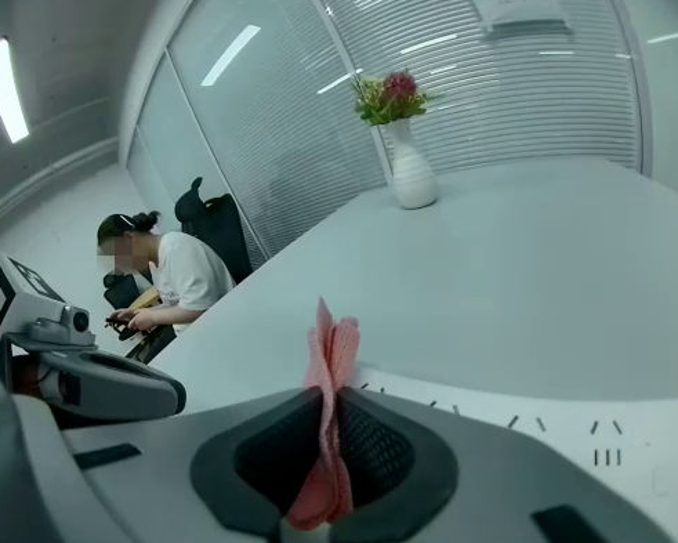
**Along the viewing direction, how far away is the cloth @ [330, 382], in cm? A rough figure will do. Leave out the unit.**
9

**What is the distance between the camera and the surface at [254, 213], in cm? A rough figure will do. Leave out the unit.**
150

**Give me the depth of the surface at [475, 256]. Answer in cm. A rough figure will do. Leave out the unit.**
24

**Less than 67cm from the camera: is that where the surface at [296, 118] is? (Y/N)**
N.

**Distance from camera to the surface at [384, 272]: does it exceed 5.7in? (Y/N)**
Y.

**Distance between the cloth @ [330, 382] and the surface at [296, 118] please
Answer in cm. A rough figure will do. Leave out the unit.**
124

